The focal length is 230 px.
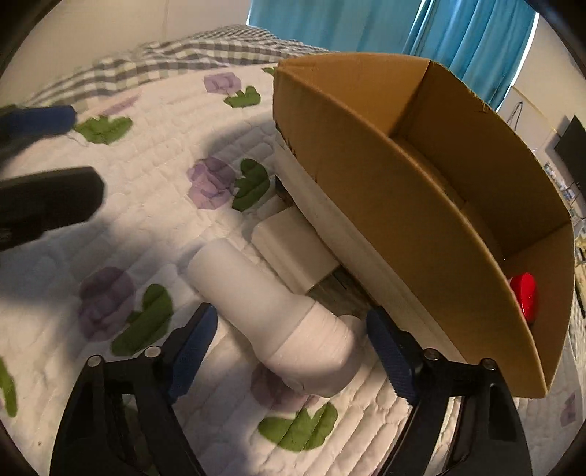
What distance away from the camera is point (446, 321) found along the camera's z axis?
3.23 inches

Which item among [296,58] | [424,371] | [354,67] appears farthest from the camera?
[354,67]

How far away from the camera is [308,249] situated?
138 millimetres

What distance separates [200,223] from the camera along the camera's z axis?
0.481 ft

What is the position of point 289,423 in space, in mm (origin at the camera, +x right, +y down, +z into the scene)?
(-2, 96, 94)

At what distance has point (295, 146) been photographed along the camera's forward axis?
109mm

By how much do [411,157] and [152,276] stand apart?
0.264m

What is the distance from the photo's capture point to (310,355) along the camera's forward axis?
88 mm

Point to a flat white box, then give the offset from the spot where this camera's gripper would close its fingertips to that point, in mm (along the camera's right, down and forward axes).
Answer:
(293,252), offset (-1, -32, 7)

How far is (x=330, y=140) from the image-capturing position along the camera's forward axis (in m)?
0.086

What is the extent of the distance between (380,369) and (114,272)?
0.588ft

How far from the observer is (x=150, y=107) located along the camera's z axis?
0.393 feet

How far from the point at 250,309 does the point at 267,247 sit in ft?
0.166

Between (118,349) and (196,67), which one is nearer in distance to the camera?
(118,349)

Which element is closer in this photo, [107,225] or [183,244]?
[107,225]

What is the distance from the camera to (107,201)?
0.334 feet

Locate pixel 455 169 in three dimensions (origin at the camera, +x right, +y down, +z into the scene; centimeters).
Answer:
(18.0, -8.4, 19.2)

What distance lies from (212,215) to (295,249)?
6.5 cm

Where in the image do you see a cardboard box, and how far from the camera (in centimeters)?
(370, 175), 8.1 centimeters
